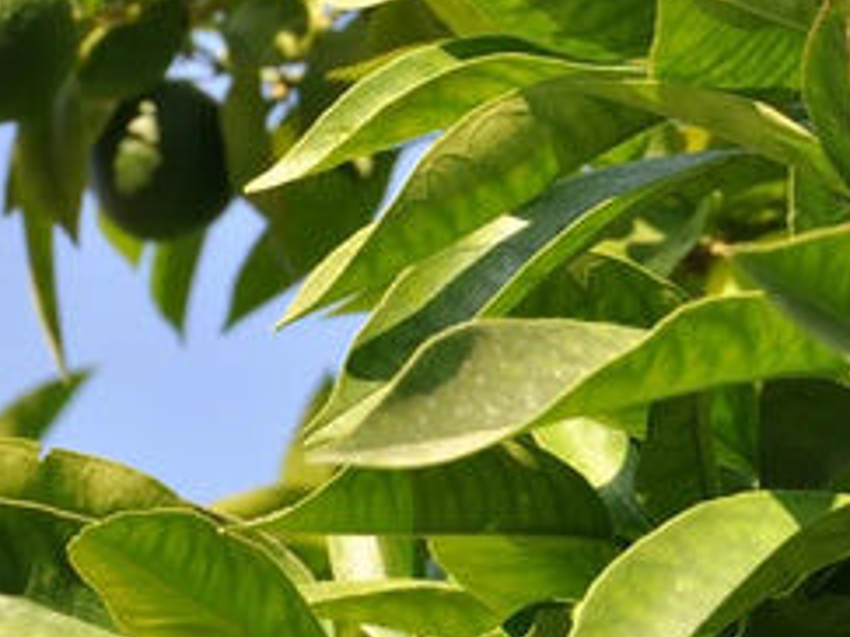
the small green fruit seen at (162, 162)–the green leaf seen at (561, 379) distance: 81.4 centimeters
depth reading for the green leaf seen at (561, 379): 87.6 centimeters
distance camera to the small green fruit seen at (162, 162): 166.1 centimeters
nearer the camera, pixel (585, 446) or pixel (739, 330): Pixel (739, 330)
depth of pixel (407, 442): 85.3 centimeters
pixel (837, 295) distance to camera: 86.4 centimeters
